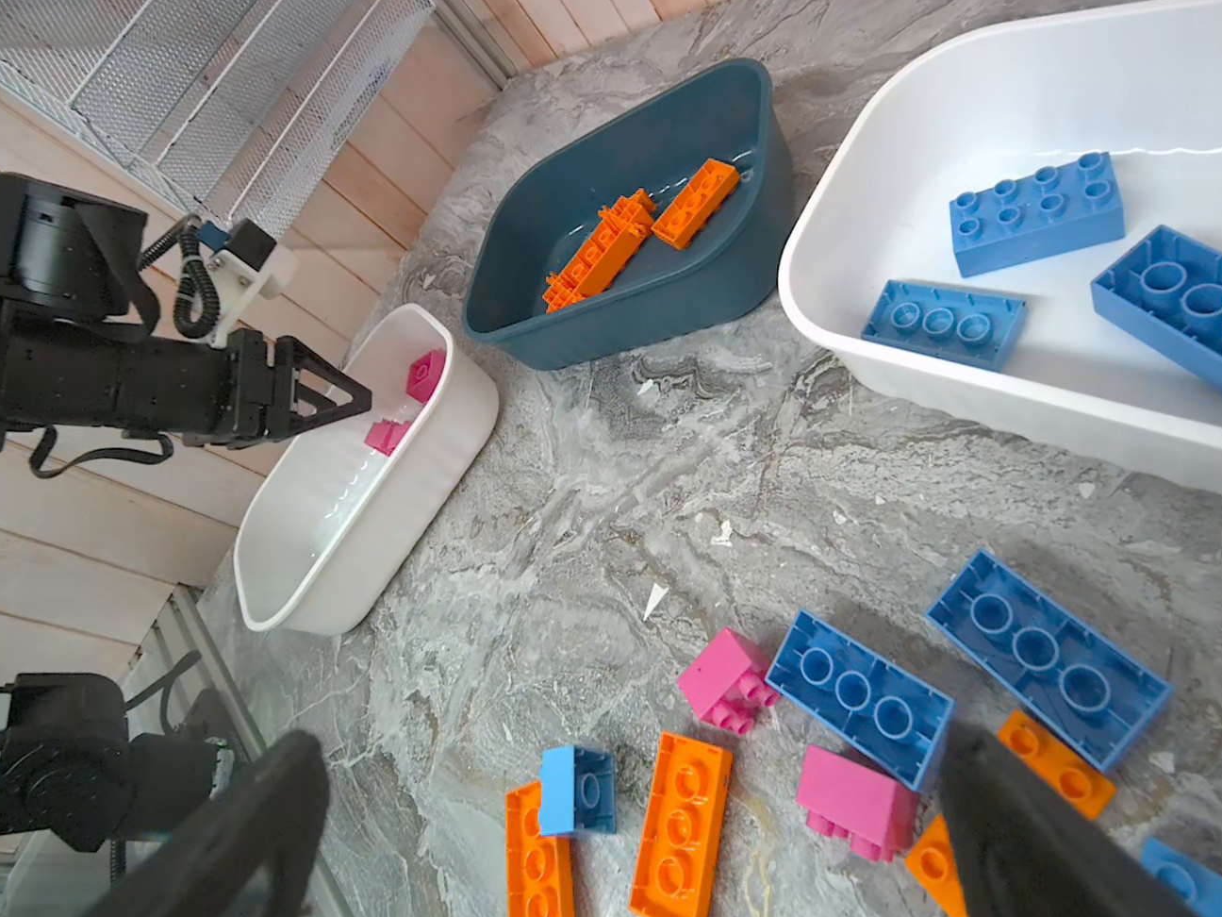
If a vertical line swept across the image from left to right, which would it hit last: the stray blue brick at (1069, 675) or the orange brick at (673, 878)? the stray blue brick
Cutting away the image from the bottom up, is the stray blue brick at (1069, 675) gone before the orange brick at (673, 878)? no
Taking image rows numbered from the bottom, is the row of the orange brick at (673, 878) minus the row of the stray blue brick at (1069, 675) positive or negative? negative
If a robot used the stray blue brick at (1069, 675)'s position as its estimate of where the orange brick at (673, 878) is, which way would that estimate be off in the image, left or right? right
